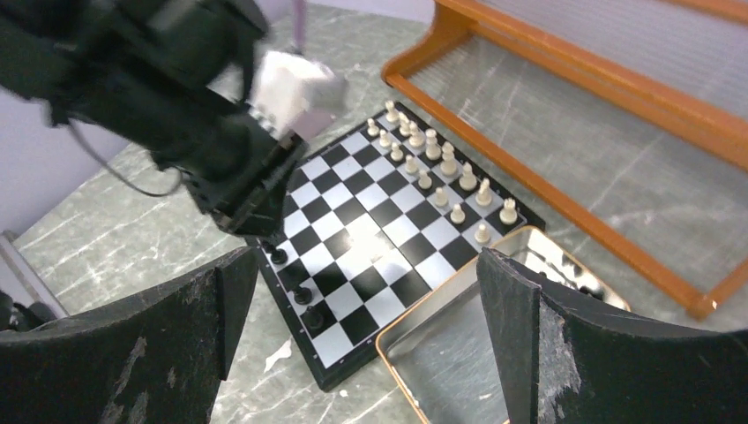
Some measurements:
Question: Give the lateral move that would center the gripper on the tray at (435, 349).
Answer: Right: 5.8 cm

Question: How far must the fingertips go to be at the board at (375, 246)?
Answer: 28.3 cm

Question: What's the straight-line gap from fingertip to the wooden rack at (694, 121)?
Answer: 28.9 cm

